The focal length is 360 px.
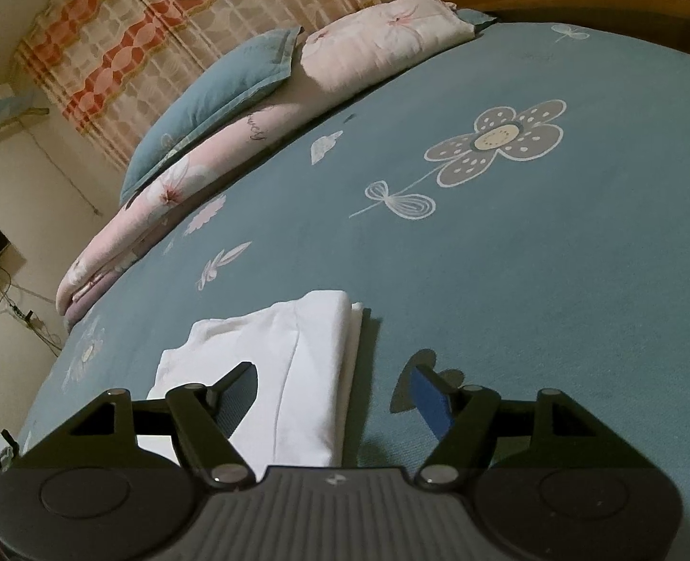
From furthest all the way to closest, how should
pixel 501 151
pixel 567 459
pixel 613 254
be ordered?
pixel 501 151 → pixel 613 254 → pixel 567 459

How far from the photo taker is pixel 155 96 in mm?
2007

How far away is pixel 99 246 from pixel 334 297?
121.1 centimetres

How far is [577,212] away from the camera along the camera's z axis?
0.190 meters

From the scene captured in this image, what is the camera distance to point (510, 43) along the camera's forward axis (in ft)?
1.630

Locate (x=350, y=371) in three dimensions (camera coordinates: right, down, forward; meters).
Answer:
(0.003, 0.053, 0.207)

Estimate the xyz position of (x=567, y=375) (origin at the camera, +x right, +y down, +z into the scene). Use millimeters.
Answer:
(101, 42, 135)

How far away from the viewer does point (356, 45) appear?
28.08 inches

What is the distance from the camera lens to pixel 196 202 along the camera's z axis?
3.185ft

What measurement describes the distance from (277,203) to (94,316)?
34.98 inches

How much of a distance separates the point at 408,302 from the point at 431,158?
19.3cm

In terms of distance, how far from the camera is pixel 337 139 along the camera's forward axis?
0.594 metres

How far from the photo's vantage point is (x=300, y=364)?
21.3cm

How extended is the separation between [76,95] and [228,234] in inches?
103.34

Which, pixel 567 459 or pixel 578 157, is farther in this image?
pixel 578 157

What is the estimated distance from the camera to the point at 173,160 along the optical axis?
35.14 inches

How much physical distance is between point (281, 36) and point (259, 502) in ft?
3.443

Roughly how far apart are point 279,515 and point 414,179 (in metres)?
0.334

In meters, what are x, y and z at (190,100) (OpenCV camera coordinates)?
(-0.410, -0.486, 0.805)

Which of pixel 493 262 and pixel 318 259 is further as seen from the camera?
pixel 318 259

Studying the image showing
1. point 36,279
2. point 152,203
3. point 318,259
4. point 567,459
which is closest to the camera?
point 567,459

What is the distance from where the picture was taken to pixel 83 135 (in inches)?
81.97

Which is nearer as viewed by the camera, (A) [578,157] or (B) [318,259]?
(A) [578,157]
